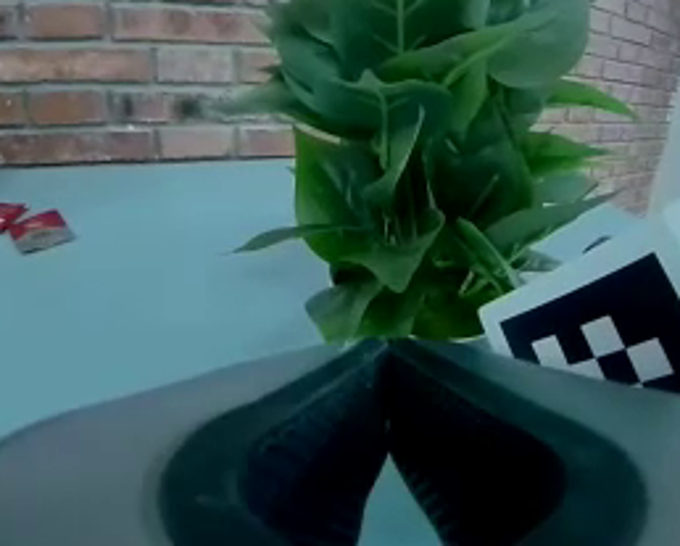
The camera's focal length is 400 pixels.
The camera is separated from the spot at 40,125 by 0.46 metres.
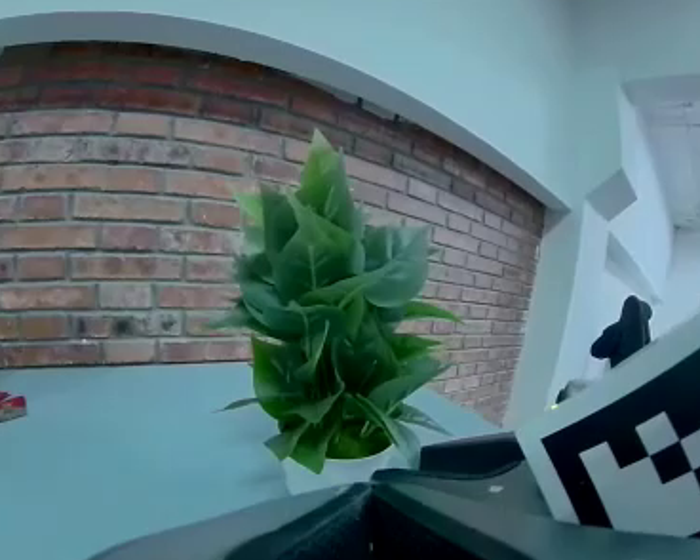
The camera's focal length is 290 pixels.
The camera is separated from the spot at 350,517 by 0.07 metres.
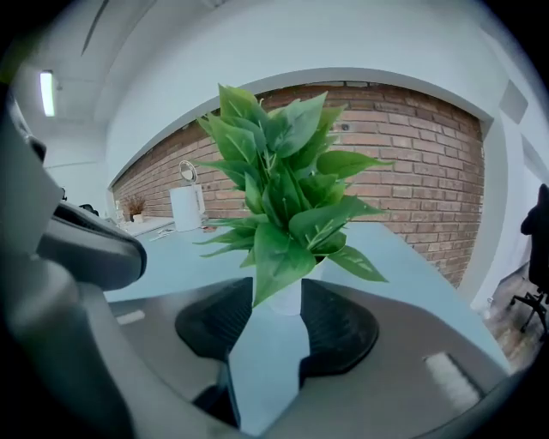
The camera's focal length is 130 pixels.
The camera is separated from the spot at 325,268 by 0.26 metres.
